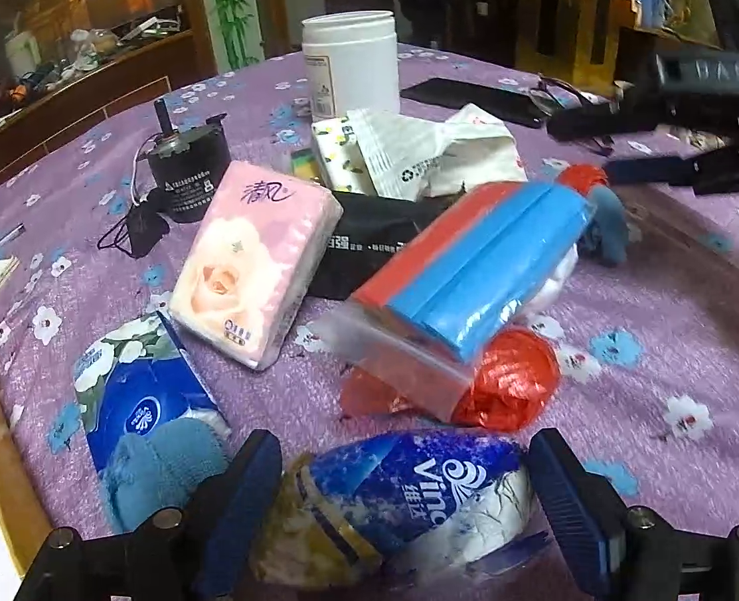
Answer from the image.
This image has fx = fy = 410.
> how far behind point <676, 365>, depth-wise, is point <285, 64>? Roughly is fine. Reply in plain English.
The offset in depth of point <285, 64> relative to point <676, 365> is 44 cm.
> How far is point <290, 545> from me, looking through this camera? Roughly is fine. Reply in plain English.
Point <290, 545> sits 9 cm from the camera.
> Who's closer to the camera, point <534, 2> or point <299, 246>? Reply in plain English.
Out of point <534, 2> and point <299, 246>, closest to the camera is point <299, 246>.
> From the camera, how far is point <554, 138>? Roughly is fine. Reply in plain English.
The distance from the camera to point <554, 138> comes out to 17 cm.
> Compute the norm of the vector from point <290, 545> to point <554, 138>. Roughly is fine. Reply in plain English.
The estimated distance from point <554, 138> to point <290, 545> is 19 cm.
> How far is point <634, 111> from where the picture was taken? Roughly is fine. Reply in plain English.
The camera sees point <634, 111> at a depth of 13 cm.
